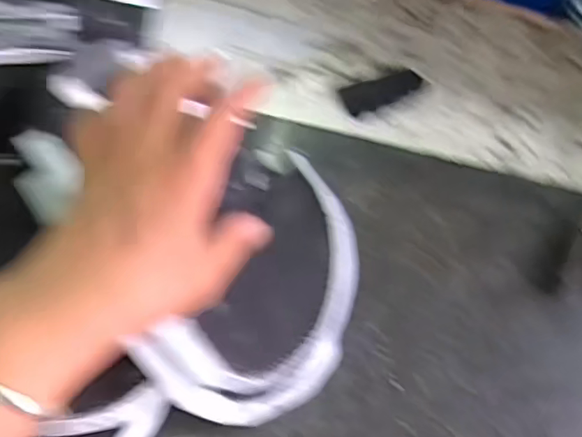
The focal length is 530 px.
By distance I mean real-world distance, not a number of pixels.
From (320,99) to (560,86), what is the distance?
0.297 m

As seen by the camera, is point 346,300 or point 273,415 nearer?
point 273,415

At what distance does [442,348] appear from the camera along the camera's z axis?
414 millimetres

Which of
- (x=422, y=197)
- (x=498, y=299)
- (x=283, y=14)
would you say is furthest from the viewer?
(x=283, y=14)

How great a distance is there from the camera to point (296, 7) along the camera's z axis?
0.607 m

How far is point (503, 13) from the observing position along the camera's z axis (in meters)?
0.590

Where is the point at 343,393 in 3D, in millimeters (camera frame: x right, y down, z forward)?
(38, 125, 381)

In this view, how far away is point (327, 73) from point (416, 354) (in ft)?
1.121

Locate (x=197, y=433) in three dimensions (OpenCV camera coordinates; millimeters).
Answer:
(-61, 140, 346)

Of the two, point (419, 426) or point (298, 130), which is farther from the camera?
point (298, 130)

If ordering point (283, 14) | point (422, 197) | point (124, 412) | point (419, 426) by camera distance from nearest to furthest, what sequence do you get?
1. point (124, 412)
2. point (419, 426)
3. point (422, 197)
4. point (283, 14)

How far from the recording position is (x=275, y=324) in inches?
14.12

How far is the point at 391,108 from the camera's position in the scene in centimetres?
60.0

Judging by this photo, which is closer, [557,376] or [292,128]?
[557,376]

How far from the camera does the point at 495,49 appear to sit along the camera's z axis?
61.1 centimetres

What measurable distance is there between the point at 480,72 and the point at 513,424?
1.319 ft

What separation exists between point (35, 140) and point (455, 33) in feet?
1.613

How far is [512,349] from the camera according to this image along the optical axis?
0.424 metres

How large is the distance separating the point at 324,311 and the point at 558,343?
0.202m

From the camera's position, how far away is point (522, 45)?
60.5cm

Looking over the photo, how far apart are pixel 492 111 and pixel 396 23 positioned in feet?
0.511

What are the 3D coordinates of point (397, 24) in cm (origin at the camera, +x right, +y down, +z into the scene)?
(12.7, -23.3, 63.6)

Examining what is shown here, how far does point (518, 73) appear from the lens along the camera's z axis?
625mm
